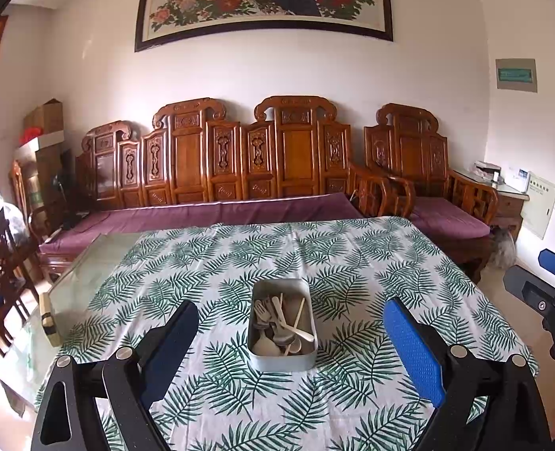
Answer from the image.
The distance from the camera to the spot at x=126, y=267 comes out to 0.67 metres.
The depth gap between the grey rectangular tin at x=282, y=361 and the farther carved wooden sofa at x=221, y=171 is 1.12 metres.
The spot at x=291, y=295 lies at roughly 0.54 metres from the camera.
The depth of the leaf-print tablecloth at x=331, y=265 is 0.66 metres.
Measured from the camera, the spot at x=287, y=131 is 1.44 metres away.
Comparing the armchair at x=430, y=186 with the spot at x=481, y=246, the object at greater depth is the armchair at x=430, y=186.
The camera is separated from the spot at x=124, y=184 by 1.48 metres.
